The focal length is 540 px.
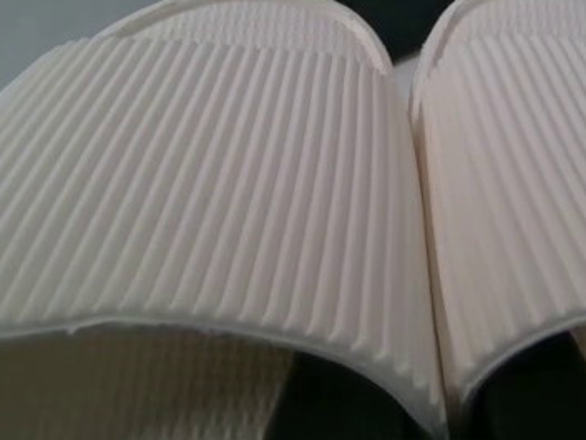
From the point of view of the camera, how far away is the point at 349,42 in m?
0.162

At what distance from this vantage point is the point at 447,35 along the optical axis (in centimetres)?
15.1

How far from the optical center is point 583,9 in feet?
0.503

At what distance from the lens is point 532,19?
0.494 ft
